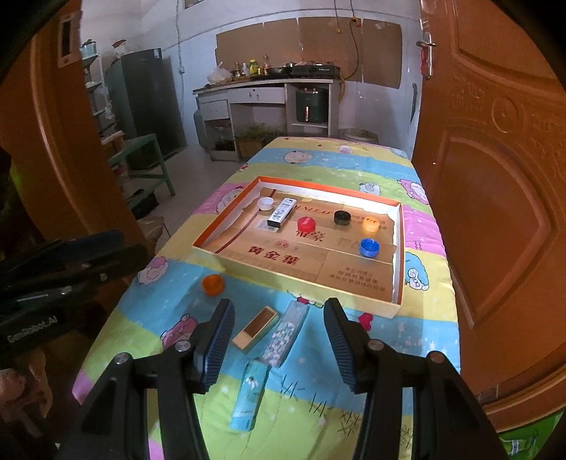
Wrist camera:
[request] Give me the range from the camera to the black cap at (342, 217).
[reply] 36.4 centimeters
[request] Which is closer: the blue cap at (370, 247), the black-and-white box at (282, 211)?
[reply] The blue cap
[request] Answer this for the image: the shallow cardboard tray at (398, 255) closer to the camera than the pale-orange cap at (370, 224)? True or false?
[reply] True
[request] Tell me the distance from the viewpoint to the small brown-topped box at (255, 329).
[reply] 23.1 centimeters
[request] depth from camera for the red cap at (306, 224)
[reply] 35.4 centimeters
[request] Of the white cap at (265, 203) and the light-blue packet at (249, 396), which sits deeper in the scene?
[reply] The white cap
[request] How far back from the lens is the cartoon-sheep tablecloth at (417, 226)?
[reply] 35.5 centimeters
[request] Distance of the spot at (304, 202) from the lens?
[reply] 42.1 centimeters
